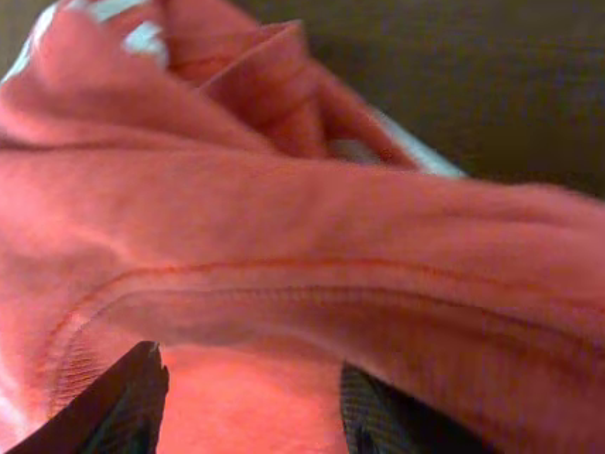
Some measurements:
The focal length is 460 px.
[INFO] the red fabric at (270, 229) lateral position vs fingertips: 3 mm right
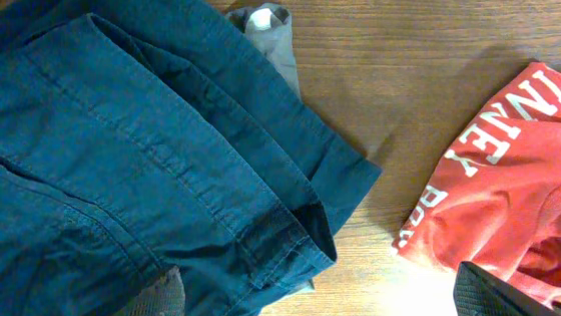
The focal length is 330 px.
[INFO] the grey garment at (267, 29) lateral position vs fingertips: 42 mm left
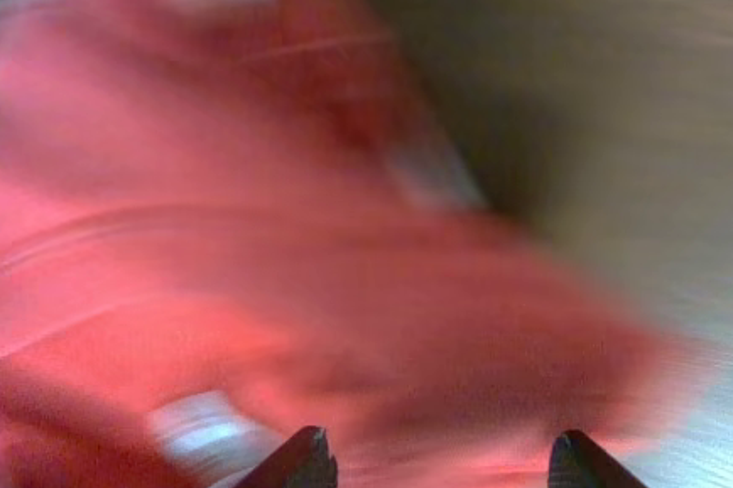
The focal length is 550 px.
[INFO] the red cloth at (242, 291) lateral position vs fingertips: 51 mm left
